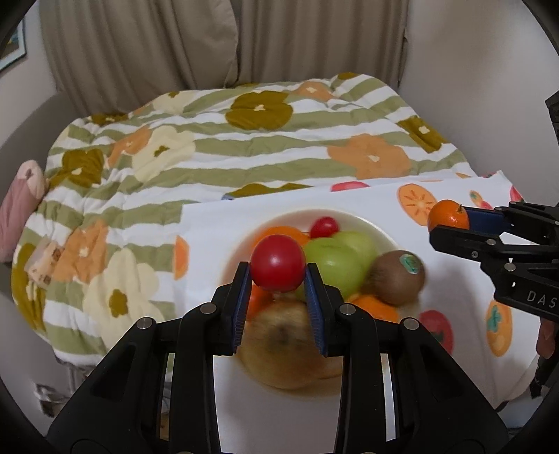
Would the kiwi at (397,278) get closer to the centre if the camera's view shifted left?
=> No
If the brownish pear at (283,346) slid into the kiwi at (397,278), which way would the kiwi at (397,278) get knocked from the camera's view, left or right?
=> Right
